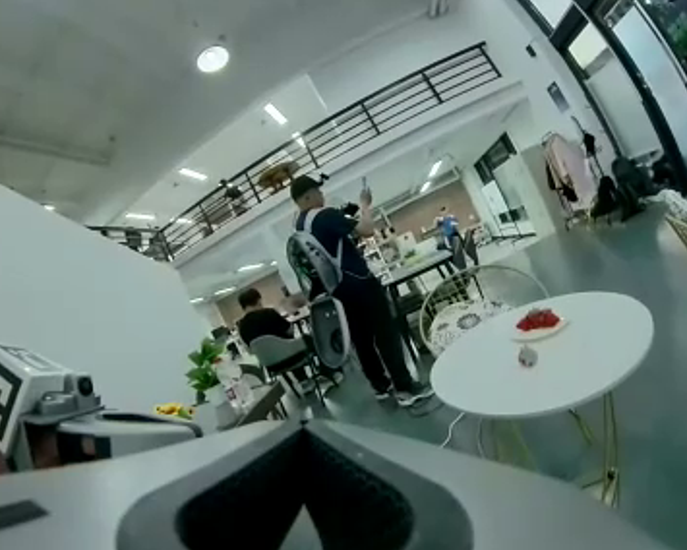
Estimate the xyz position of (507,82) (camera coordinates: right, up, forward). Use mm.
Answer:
(2871, 3259, 4233)

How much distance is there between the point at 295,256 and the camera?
1983 millimetres

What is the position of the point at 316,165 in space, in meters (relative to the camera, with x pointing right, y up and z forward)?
(-0.467, 1.992, 5.127)

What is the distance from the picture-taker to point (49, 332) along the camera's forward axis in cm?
156.4

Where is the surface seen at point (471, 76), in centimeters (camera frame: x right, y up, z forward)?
(233.4, 349.8, 451.0)

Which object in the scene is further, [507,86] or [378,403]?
[507,86]

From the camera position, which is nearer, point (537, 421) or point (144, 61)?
point (537, 421)

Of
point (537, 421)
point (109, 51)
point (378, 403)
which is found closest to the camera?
point (537, 421)

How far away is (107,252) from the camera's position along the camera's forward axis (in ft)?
8.885

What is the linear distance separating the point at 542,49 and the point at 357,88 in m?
3.088

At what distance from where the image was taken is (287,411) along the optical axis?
2.654 m

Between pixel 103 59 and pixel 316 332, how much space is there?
5.243 m

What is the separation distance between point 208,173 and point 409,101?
4.230 metres

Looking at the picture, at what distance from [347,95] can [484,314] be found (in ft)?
16.487

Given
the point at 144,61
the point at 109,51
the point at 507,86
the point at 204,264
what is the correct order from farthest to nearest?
1. the point at 204,264
2. the point at 507,86
3. the point at 144,61
4. the point at 109,51

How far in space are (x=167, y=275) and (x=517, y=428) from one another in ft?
14.019

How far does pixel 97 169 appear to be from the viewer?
454.2 cm

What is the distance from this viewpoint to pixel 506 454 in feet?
3.602

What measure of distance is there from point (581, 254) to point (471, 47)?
160.06 inches

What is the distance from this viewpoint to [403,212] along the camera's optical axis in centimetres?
596.2

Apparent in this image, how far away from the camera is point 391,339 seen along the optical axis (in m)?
1.884

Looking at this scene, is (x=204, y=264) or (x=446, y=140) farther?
(x=204, y=264)

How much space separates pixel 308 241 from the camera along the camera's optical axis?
5.968ft
